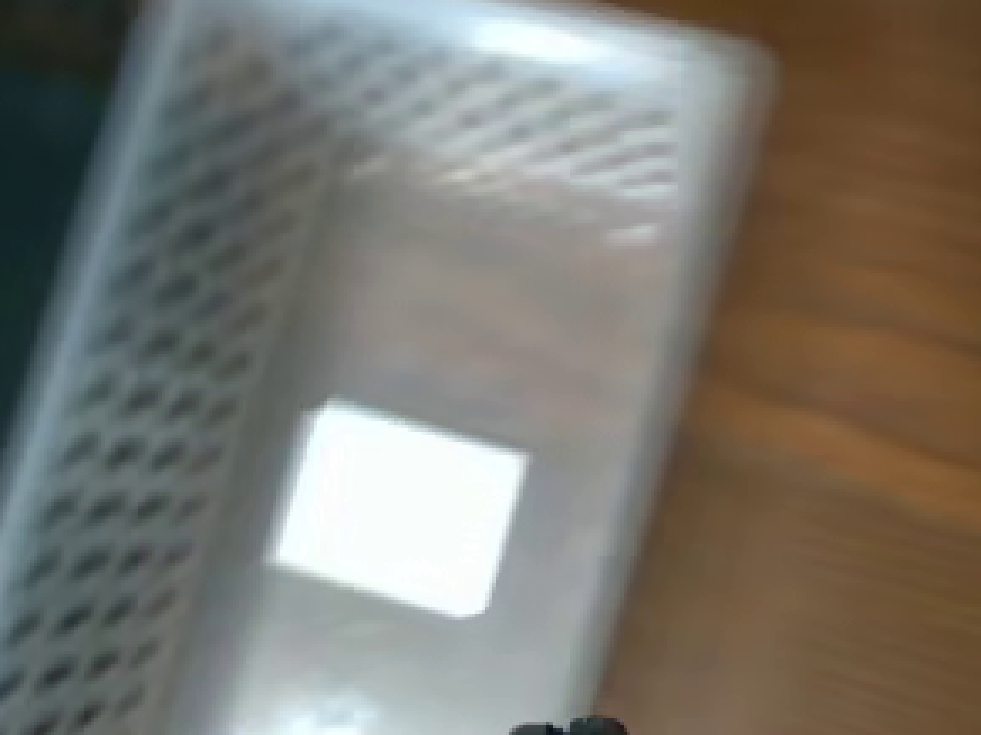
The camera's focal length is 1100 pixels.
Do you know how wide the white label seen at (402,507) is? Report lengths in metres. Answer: 0.062
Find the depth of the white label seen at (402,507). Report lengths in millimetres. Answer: 301
